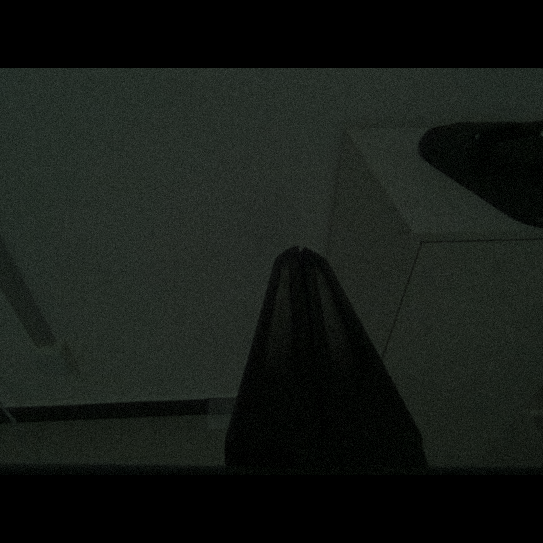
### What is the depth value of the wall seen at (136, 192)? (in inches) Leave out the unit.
22.2

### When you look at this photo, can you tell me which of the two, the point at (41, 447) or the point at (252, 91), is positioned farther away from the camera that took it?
point at (41, 447)

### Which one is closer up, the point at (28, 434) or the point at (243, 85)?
point at (243, 85)

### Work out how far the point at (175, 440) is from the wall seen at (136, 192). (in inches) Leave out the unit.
25.6

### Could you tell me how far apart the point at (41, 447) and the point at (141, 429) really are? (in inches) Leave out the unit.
9.6

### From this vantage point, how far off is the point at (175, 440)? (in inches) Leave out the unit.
36.1

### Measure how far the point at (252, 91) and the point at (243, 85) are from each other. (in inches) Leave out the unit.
0.5

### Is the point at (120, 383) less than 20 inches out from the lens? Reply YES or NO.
NO

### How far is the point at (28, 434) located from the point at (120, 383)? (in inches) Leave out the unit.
11.7

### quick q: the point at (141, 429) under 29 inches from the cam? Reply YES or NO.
NO

